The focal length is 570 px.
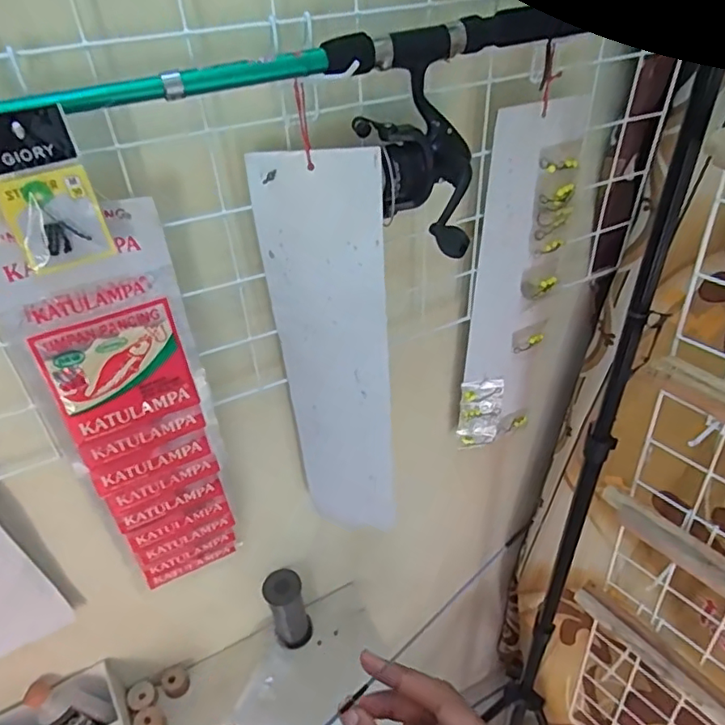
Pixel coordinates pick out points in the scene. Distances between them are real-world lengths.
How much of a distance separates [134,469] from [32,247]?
0.216m

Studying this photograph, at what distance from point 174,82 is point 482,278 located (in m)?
0.344

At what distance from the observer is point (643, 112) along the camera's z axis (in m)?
0.548

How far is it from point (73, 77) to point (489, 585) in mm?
1065

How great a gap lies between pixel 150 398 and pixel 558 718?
0.945m

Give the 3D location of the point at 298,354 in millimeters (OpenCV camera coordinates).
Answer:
(-58, -7, 521)

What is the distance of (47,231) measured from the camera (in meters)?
0.355

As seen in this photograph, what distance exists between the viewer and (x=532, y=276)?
59.1cm

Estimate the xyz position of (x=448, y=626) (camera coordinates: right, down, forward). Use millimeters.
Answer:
(163, 501, 1082)

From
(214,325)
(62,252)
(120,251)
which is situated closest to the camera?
(62,252)

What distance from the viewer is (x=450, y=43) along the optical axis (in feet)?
1.332

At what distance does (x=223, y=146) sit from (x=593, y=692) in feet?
3.451

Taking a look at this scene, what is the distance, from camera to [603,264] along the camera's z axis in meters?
0.665

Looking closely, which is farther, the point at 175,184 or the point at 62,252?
the point at 175,184

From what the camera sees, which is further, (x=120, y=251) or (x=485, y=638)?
(x=485, y=638)

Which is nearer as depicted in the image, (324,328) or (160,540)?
(324,328)

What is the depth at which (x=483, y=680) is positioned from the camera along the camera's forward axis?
4.376ft

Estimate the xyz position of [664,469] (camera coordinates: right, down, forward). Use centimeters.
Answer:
(39.6, 14.0, 74.8)

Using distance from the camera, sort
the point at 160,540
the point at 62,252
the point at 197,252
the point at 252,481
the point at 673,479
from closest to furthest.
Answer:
the point at 62,252, the point at 197,252, the point at 160,540, the point at 252,481, the point at 673,479

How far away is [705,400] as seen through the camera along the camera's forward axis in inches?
16.88

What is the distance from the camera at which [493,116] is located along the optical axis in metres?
0.482

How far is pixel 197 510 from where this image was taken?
567 millimetres

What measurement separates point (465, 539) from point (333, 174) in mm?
700
